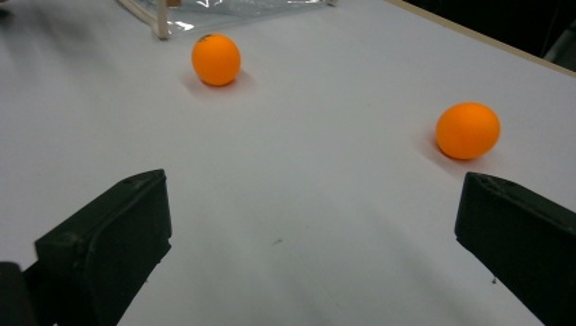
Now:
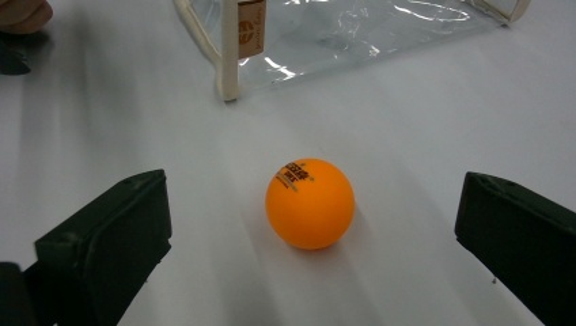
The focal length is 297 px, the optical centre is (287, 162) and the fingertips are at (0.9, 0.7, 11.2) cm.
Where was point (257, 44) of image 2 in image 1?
[177, 0]
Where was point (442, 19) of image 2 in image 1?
[294, 2]
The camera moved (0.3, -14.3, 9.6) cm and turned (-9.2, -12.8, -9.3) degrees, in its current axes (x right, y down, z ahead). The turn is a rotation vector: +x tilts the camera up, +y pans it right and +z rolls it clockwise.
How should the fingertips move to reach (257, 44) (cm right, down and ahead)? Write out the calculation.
Match in image 1: (177, 0)
Lens distortion: small
Without the rotation = (177, 0) rotated by (9.2, 12.8, 9.3) degrees = (272, -70)
Parallax in y = -70 − 44 = -114 px
Pixels from centre = -70 − 162 = -232 px
Depth = (focal length × move down − pixels from centre × move ahead) / parallax = (297 × (-14.3) − (-232) × 9.6) / (-114) = (-4247.1 − (-2227.2)) / (-114) = -2019.9 / (-114) = 17.7 cm
Right of the camera = (x − centre x) × depth / focal length = (257 − 287) × 17.7 / 297 = -1.8 cm
Down from the camera = (y − centre y) × depth / focal length = (44 − 162) × 17.7 / 297 = -7.0 cm
Offset = (right, down, depth) − fingertips = (-1.8, -7.0, 17.7) − (0.9, 0.7, 11.2) = (-2.7, -7.7, 6.5) cm
Is that point where the fingertips would close? no
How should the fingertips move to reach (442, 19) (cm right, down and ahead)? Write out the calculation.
Match in image 1: (294, 2)
Lens distortion: small
Without the rotation = (294, 2) rotated by (9.2, 12.8, 9.3) degrees = (401, -65)
Parallax in y = -65 − 19 = -84 px
Pixels from centre = -65 − 162 = -227 px
Depth = (focal length × move down − pixels from centre × move ahead) / parallax = (297 × (-14.3) − (-227) × 9.6) / (-84) = (-4247.1 − (-2179.2)) / (-84) = -2067.9 / (-84) = 24.6 cm
Right of the camera ≈ 13.0 cm
Down from the camera ≈ -12.0 cm
Offset = (right, down, depth) − fingertips = (13.0, -12.0, 24.6) − (0.9, 0.7, 11.2) = (12.1, -12.7, 13.4) cm
Is that point where the fingertips would close? no
